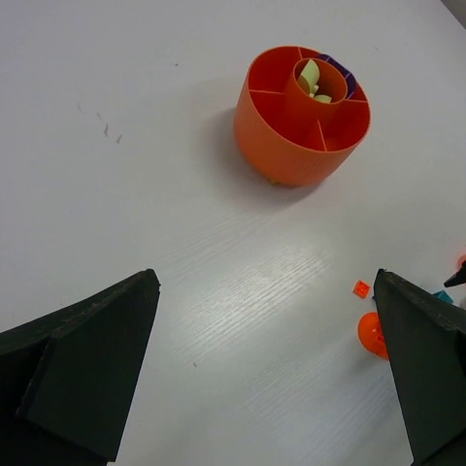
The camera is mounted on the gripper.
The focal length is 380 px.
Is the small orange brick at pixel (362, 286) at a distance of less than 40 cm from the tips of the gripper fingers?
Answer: Yes.
